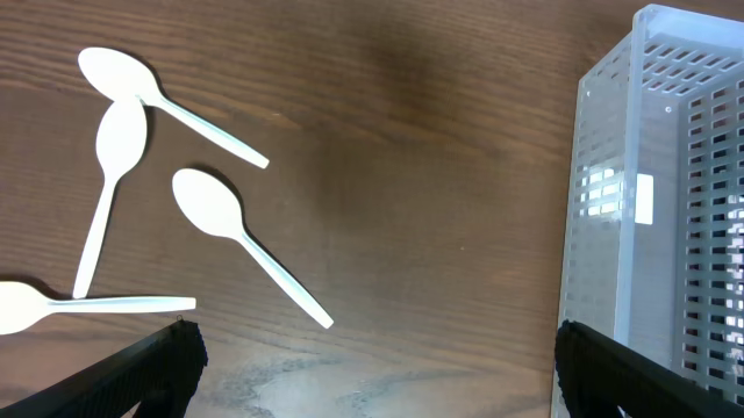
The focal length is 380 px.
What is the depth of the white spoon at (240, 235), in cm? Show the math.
True size ~ 17.4 cm
Edge pixels: (177, 172), (330, 325)
Size in the image = sqrt((330 - 177)**2 + (325 - 172)**2) = 216 px
Distance = focal length * true size / size in the image = 380 * 17.4 / 216 = 30.6 cm
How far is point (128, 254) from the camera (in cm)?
29.4
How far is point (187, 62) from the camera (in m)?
0.319
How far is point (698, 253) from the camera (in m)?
0.318
